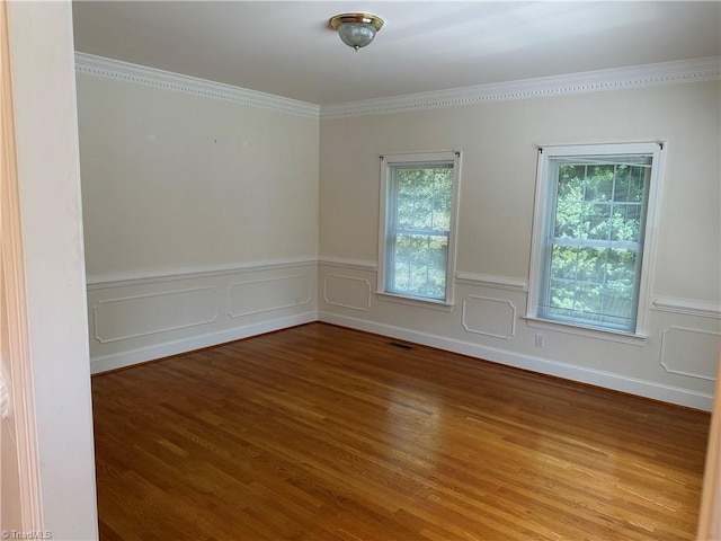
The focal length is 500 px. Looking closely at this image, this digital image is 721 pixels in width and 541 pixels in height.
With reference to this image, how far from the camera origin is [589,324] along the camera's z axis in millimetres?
4125

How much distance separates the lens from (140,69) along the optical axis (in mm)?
4055

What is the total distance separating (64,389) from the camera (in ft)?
4.25

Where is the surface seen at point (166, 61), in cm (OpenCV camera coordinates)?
(-152, -163, 388)

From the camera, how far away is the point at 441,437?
3.16m

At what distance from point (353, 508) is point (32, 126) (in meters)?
2.07

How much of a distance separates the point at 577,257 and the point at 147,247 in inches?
145

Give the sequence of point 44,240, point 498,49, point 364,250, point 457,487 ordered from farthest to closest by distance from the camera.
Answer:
1. point 364,250
2. point 498,49
3. point 457,487
4. point 44,240

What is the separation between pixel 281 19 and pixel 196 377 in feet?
9.13

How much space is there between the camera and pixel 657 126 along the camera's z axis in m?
3.68

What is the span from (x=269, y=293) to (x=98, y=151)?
7.27 ft

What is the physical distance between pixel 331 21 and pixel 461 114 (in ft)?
6.85

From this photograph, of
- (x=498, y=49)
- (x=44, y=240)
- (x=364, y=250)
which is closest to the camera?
(x=44, y=240)

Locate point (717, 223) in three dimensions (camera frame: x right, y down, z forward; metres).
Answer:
(2.50, -0.33, 3.49)

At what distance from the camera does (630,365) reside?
13.0ft

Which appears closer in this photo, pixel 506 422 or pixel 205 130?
pixel 506 422

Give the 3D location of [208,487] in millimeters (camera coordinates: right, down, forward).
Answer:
(-778, 1114, 2553)

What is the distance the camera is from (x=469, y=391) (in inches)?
156

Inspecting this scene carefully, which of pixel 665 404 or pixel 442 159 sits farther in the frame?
pixel 442 159

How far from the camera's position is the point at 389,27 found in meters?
2.98

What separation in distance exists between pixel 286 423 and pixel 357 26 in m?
2.49

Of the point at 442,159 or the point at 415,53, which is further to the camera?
the point at 442,159

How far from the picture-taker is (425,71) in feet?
13.1
